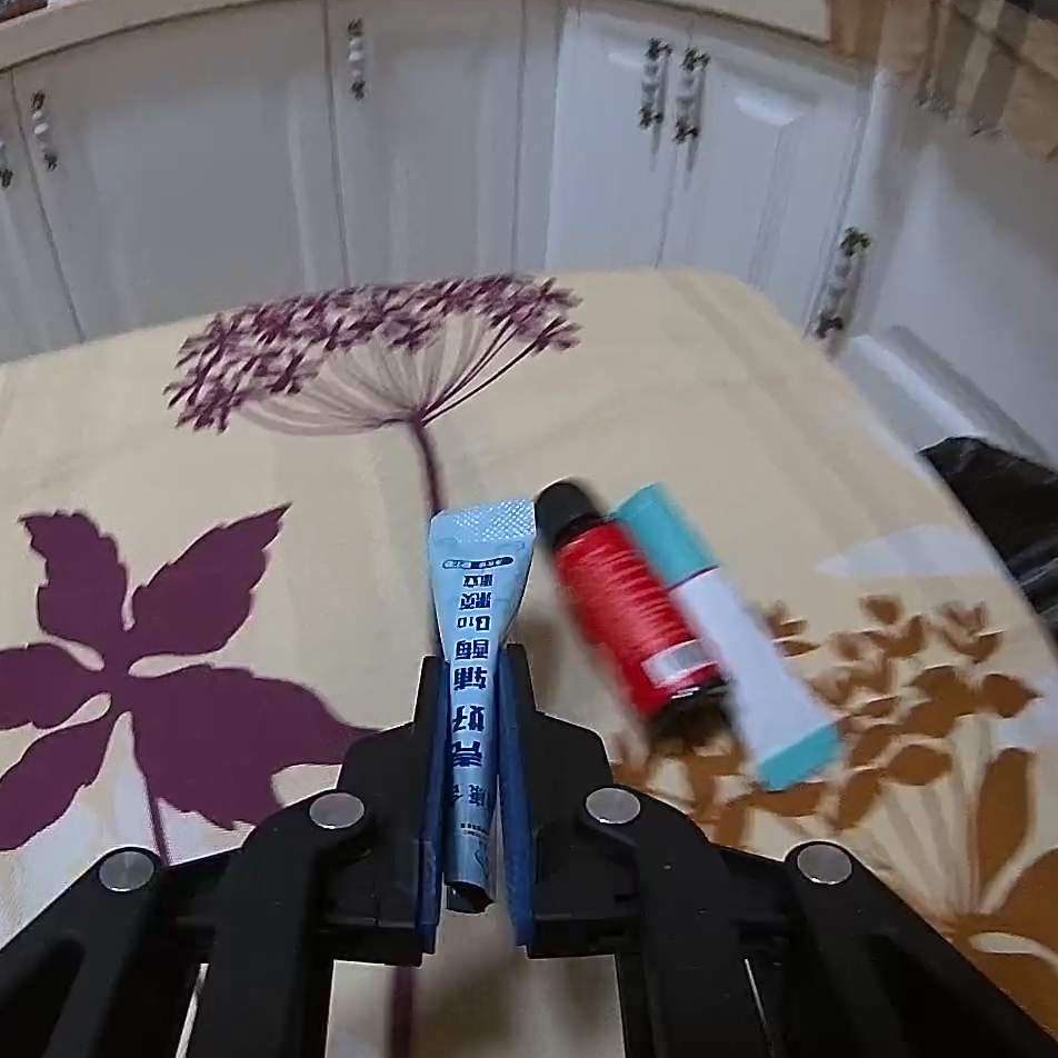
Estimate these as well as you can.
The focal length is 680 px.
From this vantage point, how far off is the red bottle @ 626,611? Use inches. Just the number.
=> 6.0
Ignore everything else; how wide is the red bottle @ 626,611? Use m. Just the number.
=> 0.021
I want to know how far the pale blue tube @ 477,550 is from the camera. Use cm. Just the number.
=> 14.4
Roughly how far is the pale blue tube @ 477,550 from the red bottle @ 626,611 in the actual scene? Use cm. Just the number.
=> 3.8
